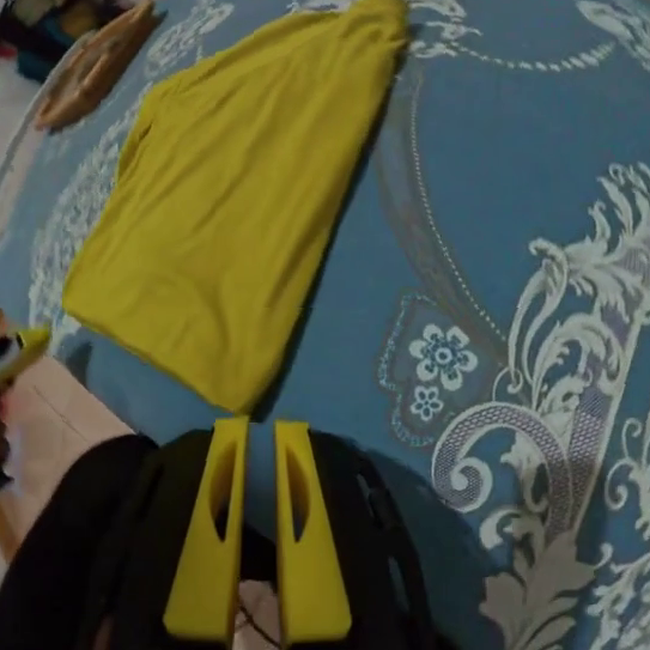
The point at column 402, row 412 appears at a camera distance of 12.9 centimetres.
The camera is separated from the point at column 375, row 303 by 14.5 centimetres.
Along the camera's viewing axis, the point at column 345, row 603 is 5.2 centimetres out.
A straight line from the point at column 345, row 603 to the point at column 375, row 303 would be 11.3 centimetres long.
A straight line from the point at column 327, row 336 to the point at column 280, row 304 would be 2.6 centimetres long.
